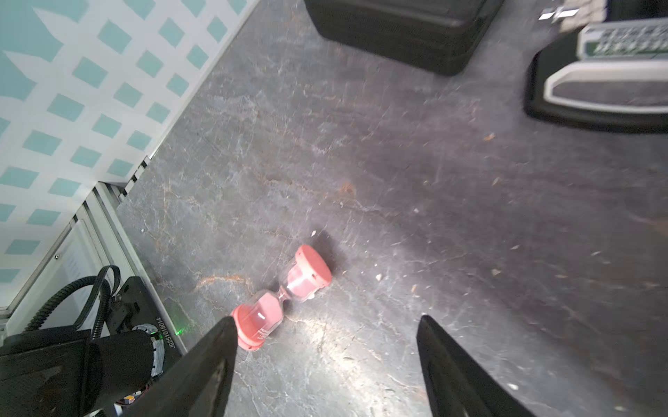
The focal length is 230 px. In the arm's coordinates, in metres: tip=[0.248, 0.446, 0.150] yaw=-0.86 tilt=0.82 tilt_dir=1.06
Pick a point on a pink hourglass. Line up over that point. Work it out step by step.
Pink hourglass: at (258, 316)
Spot straight below the gripper: (380, 305)
Gap right in the image ~ -0.116 m
Gap up in the image ~ -0.012 m
Image right, in the arm's axes = (cos(yaw), sin(yaw)) = (cos(-0.86), sin(-0.86)) = (0.652, -0.758)
Image up, in the arm's axes = (-sin(yaw), cos(yaw)) = (0.758, 0.652)
Move = gap right * image right + gap up * image up = -0.116 * (0.652, -0.758) + (-0.012) * (0.758, 0.652) = (-0.085, 0.080) m
New position = tip + move = (0.248, 0.446) + (-0.085, 0.080) = (0.163, 0.526) m
Distance to move = sqrt((-0.085)**2 + 0.080**2) = 0.117 m
Lined up before the move (within 0.02 m)? 0.117 >= 0.02, so no
